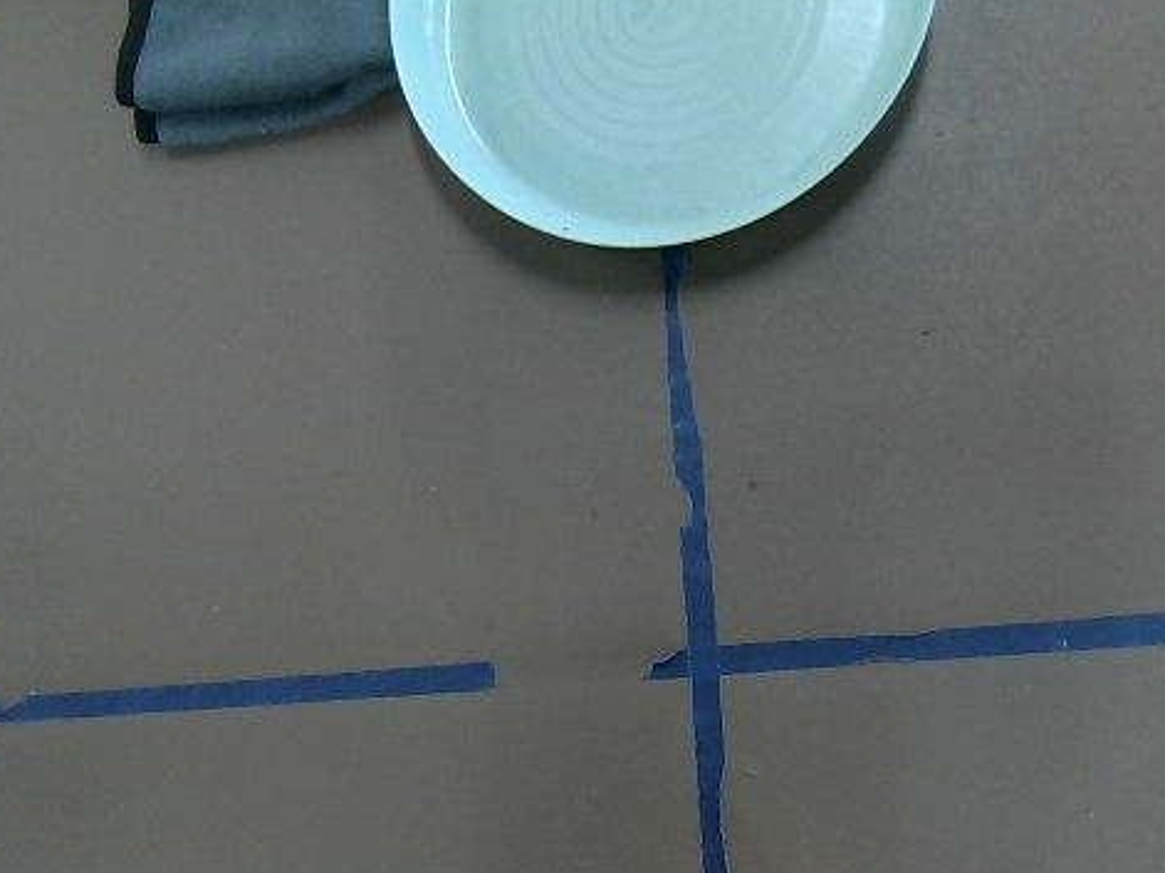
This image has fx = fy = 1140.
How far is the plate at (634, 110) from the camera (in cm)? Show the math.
Actual size ~ 16.3 cm
Opposite edges: (411, 110), (886, 110)
Size in pixels = 886 - 411 = 475 px
Distance = focal length * actual size / size in pixels = 1140 * 16.3 / 475 = 39.1 cm
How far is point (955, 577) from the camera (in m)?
0.368
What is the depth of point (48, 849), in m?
0.425
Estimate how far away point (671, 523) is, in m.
0.387
